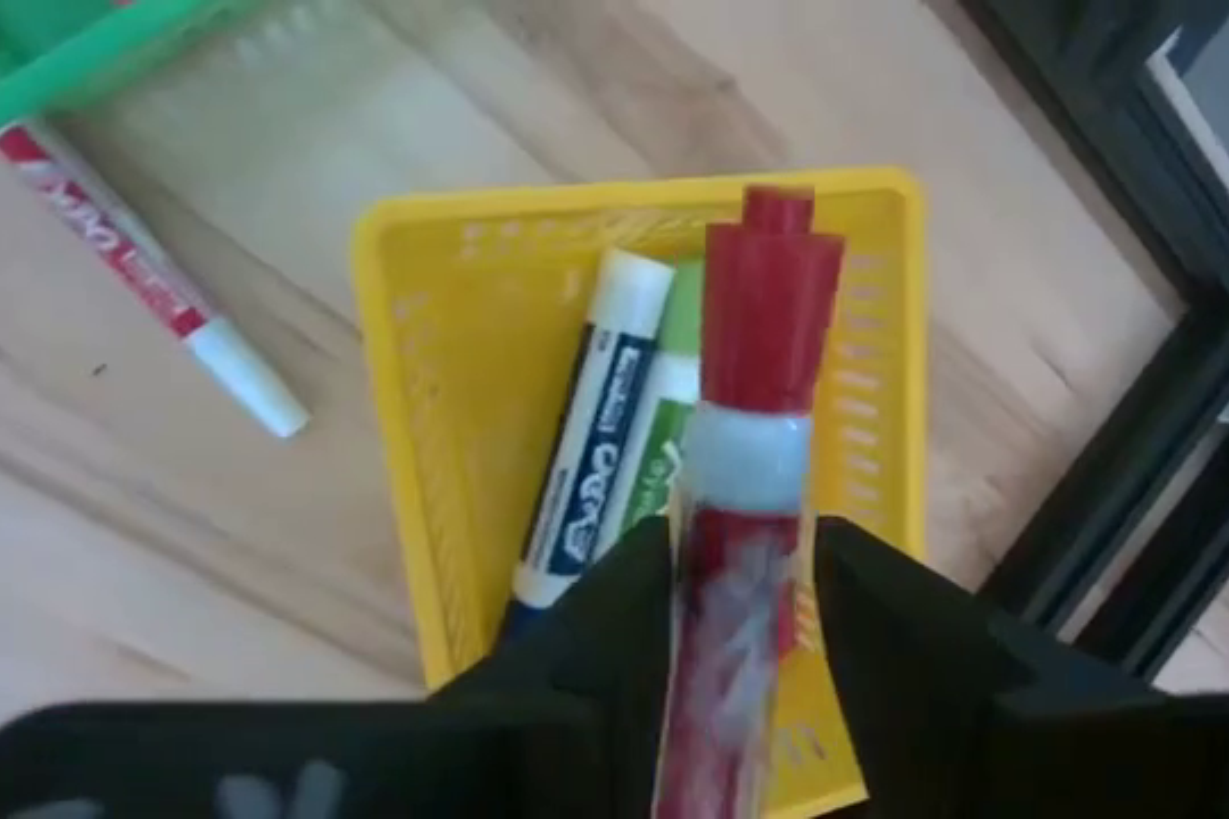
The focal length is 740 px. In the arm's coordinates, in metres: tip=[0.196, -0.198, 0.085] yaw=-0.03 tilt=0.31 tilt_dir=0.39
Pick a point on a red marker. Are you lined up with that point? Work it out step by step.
Red marker: pixel (743, 476)
Going straight down, the gripper lands at: (743, 539)
Gap right in the picture ≈ -0.006 m
Gap up in the picture ≈ 0.015 m
Picture right, in the arm's axes = (cos(yaw), sin(yaw)) = (cos(-0.03), sin(-0.03)) = (1.000, -0.030)
Picture up, in the arm's axes = (-sin(yaw), cos(yaw)) = (0.030, 1.000)
Move = gap right × picture right + gap up × picture up = -0.006 × (1.000, -0.030) + 0.015 × (0.030, 1.000) = (-0.006, 0.015) m
Target = tip + move = (0.196, -0.198) + (-0.006, 0.015) = (0.190, -0.183) m
Distance to move = √((-0.006)² + 0.015²) = 0.016 m
Lined up (within 0.02 m)? 0.016 < 0.02, so yes
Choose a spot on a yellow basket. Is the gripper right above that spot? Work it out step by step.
Yellow basket: pixel (433, 319)
Going straight down, the gripper lands at: (743, 539)
Gap right in the picture ≈ -0.044 m
Gap up in the picture ≈ 0.024 m
Picture right, in the arm's axes = (cos(yaw), sin(yaw)) = (cos(-0.03), sin(-0.03)) = (1.000, -0.030)
Picture up, in the arm's axes = (-sin(yaw), cos(yaw)) = (0.030, 1.000)
Move = gap right × picture right + gap up × picture up = -0.044 × (1.000, -0.030) + 0.024 × (0.030, 1.000) = (-0.043, 0.025) m
Target = tip + move = (0.196, -0.198) + (-0.043, 0.025) = (0.153, -0.173) m
Distance to move = √((-0.043)² + 0.025²) = 0.050 m
Lined up (within 0.02 m)? 0.050 ≥ 0.02, so no
